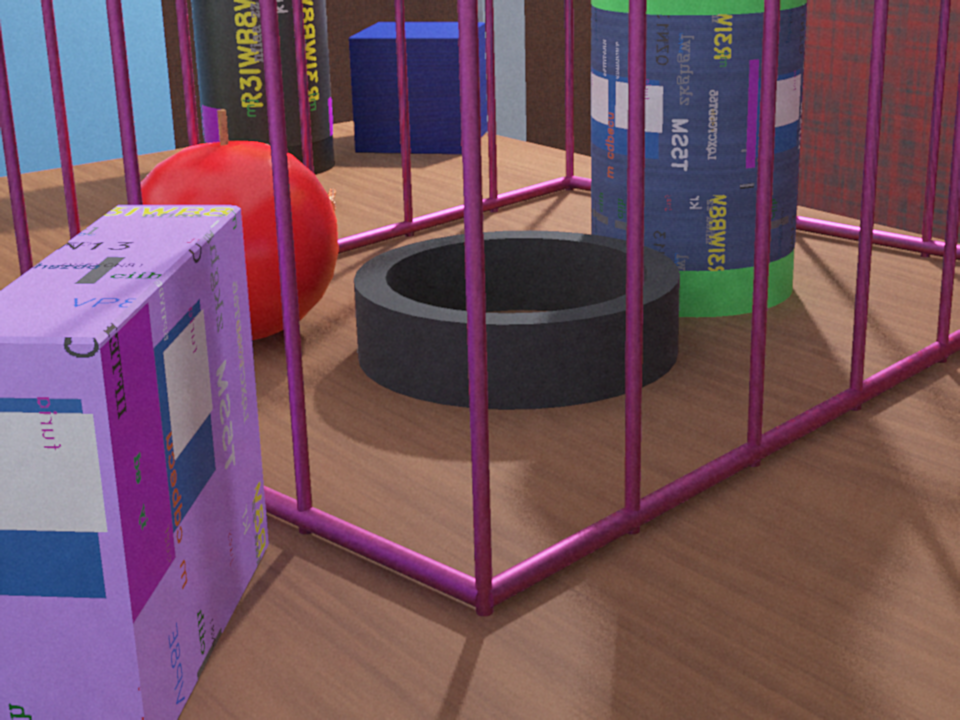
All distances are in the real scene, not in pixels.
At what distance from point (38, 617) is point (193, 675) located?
40 millimetres

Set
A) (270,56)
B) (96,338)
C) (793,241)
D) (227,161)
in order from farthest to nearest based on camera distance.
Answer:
(793,241)
(227,161)
(270,56)
(96,338)

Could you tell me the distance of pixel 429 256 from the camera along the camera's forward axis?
0.455 metres

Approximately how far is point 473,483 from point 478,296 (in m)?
0.038

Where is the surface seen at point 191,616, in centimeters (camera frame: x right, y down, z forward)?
(-5.2, 4.6, 26.6)

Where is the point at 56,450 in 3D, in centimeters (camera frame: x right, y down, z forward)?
(-6.5, 1.4, 22.6)

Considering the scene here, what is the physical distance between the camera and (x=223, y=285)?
28.3cm

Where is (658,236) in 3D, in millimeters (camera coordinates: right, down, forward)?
(55, -38, 456)

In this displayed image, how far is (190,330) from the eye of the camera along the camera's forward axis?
263 millimetres

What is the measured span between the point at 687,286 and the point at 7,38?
0.672m

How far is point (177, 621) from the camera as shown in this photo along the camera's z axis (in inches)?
10.15

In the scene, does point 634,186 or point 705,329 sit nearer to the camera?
point 634,186

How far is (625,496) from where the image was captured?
12.61 inches

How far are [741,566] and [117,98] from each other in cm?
17.1

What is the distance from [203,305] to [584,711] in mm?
100

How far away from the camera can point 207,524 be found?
0.275 m

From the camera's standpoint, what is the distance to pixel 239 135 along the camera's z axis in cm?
64.8

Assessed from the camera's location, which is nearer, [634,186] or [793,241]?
[634,186]

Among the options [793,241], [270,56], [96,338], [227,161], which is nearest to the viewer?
[96,338]

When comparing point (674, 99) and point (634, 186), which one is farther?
point (674, 99)

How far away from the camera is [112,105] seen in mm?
1036

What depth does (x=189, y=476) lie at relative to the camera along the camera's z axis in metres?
0.264

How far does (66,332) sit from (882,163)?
2.114 ft
